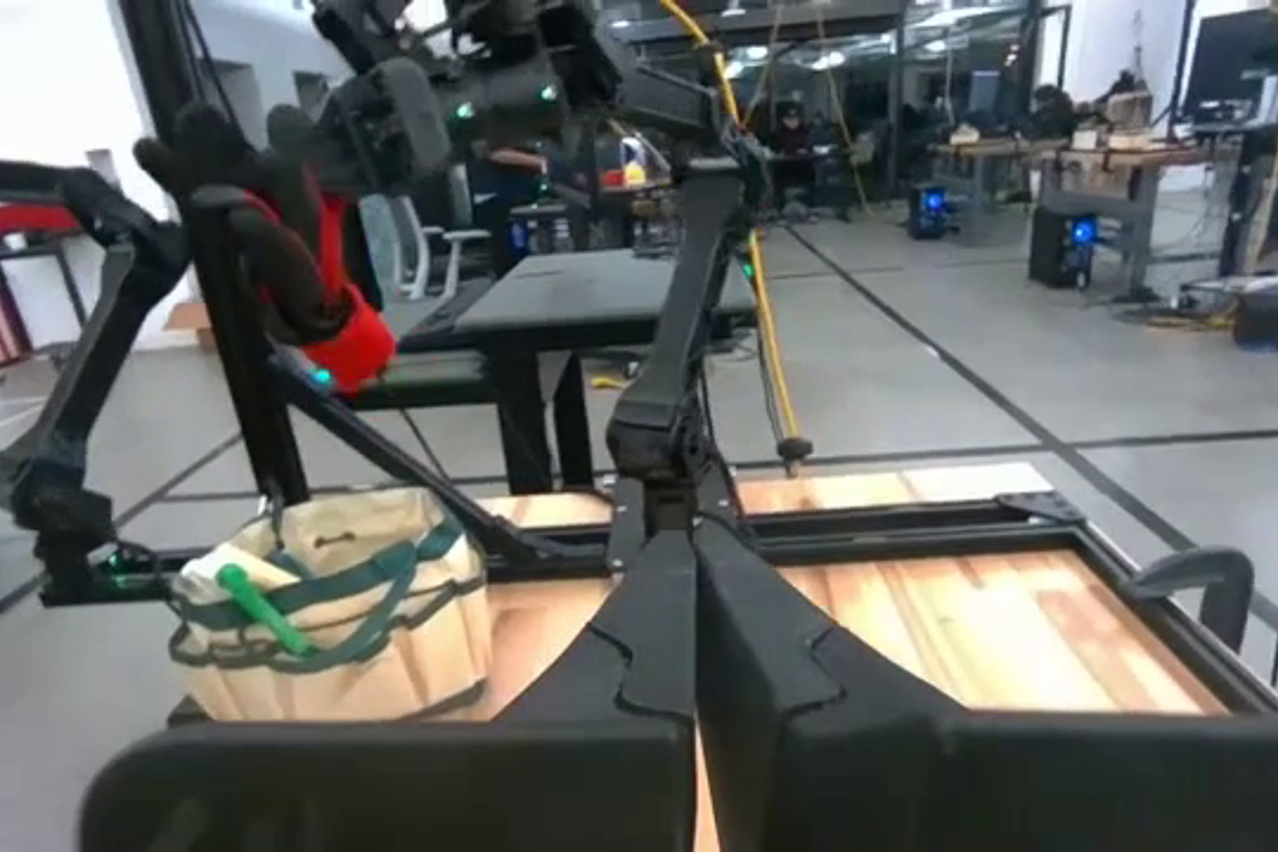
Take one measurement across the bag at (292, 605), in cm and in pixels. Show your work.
Physical span ≈ 20.1 cm
Edges: (173, 605), (486, 605)
Apparent span = 486 − 173 = 313 px
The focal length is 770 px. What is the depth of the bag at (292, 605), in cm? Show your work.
Distance = focal length × physical span ÷ apparent span = 770 × 20.1 ÷ 313 = 49.4 cm
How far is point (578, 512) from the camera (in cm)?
83.6
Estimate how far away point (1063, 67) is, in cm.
519.3
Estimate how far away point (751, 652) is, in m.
0.072
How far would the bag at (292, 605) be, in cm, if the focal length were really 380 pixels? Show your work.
Distance = focal length × physical span ÷ apparent span = 380 × 20.1 ÷ 313 = 24.4 cm
